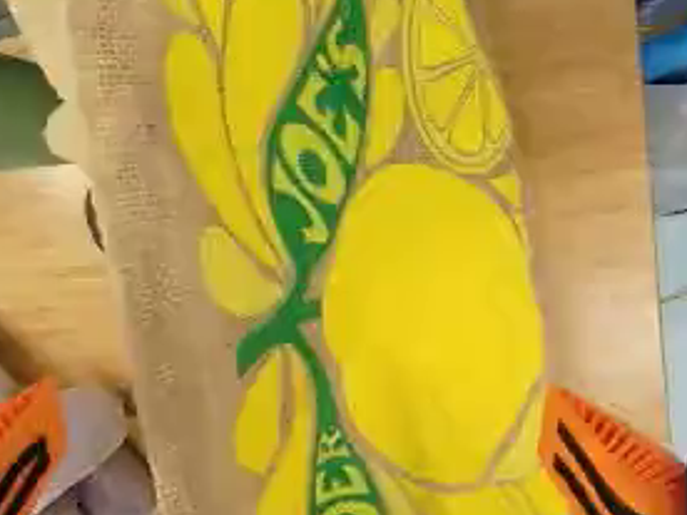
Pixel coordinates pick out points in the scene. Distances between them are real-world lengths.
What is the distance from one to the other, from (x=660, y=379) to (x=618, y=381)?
1.02 inches

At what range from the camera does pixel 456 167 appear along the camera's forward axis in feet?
1.110

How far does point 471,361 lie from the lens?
1.105 feet

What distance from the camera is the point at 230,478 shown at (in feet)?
0.602

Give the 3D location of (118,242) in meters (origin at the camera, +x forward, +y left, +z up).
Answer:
(0.161, 0.063, 0.004)

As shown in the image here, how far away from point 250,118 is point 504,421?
23.5 centimetres

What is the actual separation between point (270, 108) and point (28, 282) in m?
0.464

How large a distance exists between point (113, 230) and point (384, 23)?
194 millimetres

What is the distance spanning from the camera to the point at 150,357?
166 mm

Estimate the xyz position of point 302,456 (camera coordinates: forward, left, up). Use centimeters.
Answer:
(22.2, 1.6, -7.5)

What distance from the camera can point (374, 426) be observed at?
269mm

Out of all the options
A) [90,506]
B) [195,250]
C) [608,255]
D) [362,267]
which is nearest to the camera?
[195,250]

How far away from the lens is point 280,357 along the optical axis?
0.216m

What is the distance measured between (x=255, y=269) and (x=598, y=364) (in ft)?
0.990

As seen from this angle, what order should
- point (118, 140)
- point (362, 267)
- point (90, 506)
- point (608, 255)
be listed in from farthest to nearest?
1. point (90, 506)
2. point (608, 255)
3. point (362, 267)
4. point (118, 140)

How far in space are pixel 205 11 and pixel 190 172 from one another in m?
0.056

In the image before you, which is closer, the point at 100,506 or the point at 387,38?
the point at 387,38

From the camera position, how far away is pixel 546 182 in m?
0.412

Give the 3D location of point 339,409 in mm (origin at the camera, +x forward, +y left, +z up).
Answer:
(252, 2, -65)

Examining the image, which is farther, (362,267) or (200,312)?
(362,267)

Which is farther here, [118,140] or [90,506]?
[90,506]

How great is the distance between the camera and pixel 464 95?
0.338 m

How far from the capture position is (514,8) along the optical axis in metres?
0.401
